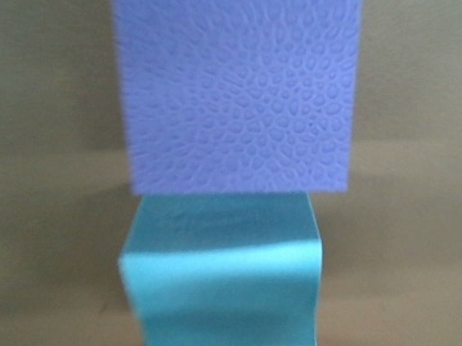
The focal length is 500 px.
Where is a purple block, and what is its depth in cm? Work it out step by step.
Pixel: (237, 53)
Edges: (121, 79), (354, 79)
Size in pixels = 354 - 121 = 233 px
Real size ≈ 6.0 cm
Distance from the camera = focal length * real size / size in pixels = 500 * 6.0 / 233 = 12.9 cm
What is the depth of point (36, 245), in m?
0.218
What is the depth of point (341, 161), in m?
0.138
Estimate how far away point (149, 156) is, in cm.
13.8
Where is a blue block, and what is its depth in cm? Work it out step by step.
Pixel: (220, 269)
Edges: (131, 298), (317, 294)
Size in pixels = sqrt((317 - 131)^2 + (298 - 294)^2) = 186 px
Real size ≈ 5.3 cm
Distance from the camera = focal length * real size / size in pixels = 500 * 5.3 / 186 = 14.2 cm
